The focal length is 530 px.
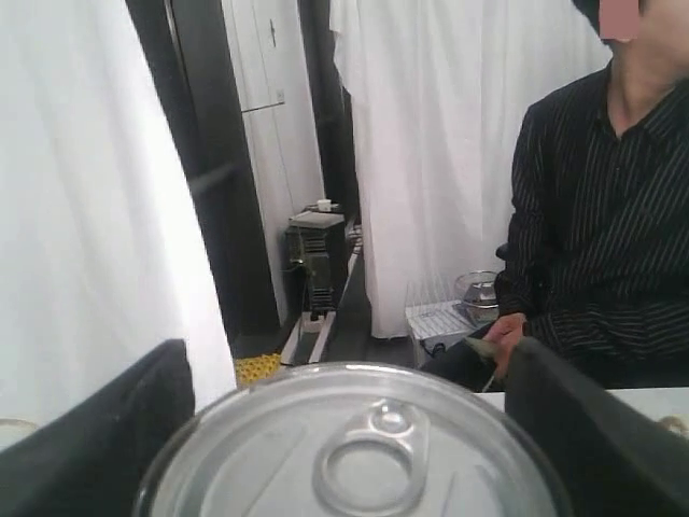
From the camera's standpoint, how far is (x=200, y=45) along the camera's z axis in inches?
86.00

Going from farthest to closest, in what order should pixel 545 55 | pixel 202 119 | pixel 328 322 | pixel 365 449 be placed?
pixel 328 322 → pixel 202 119 → pixel 545 55 → pixel 365 449

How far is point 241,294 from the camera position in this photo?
8.517 feet

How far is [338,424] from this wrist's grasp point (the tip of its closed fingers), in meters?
0.027

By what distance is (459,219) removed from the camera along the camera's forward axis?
223.4 centimetres

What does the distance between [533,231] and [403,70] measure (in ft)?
4.528

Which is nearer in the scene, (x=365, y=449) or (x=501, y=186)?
(x=365, y=449)

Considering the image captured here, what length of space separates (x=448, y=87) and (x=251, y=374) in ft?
4.449

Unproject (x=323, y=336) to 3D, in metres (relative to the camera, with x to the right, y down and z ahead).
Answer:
(-0.095, 0.485, 2.512)

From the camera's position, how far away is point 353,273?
3.233 meters

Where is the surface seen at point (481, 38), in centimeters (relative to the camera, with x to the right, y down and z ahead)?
(52.7, -74.9, 203.7)

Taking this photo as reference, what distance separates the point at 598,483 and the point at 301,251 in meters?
2.712

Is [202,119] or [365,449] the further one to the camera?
[202,119]

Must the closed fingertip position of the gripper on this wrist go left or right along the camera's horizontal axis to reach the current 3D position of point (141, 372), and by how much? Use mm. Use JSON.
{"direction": "left", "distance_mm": 39}

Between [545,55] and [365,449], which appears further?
[545,55]

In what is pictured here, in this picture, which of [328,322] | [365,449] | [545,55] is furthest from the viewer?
[328,322]

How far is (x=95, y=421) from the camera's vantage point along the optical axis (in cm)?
8.2

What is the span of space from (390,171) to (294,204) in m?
0.866

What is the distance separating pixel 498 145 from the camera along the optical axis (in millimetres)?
2136

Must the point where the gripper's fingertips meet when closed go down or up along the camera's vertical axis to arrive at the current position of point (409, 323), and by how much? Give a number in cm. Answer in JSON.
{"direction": "down", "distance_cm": 33.6}

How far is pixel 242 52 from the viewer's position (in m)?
2.345

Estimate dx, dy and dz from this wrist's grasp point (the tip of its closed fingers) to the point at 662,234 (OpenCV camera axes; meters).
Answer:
(0.420, -0.032, 0.587)

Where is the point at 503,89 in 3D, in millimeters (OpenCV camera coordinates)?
(622, -562, 2075)

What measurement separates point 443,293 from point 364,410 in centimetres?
228.4

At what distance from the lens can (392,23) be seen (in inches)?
80.90

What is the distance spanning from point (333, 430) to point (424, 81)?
6.984 feet

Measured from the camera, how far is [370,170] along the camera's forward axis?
2213 millimetres
